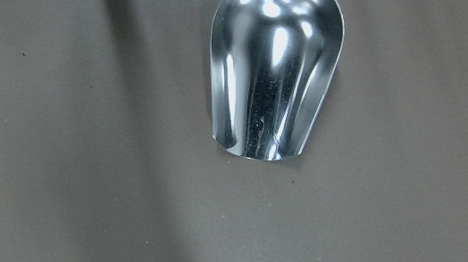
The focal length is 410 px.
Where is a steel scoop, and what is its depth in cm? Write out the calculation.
Position in the image: (278, 27)
Edges: (212, 28), (343, 28)
Size in the image = 343 - 212 = 131 px
Real size ≈ 9.5 cm
Distance from the camera = focal length × real size / size in the image = 410 × 9.5 / 131 = 29.7 cm
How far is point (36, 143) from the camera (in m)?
0.349
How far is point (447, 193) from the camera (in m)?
0.332
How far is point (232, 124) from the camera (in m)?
0.320
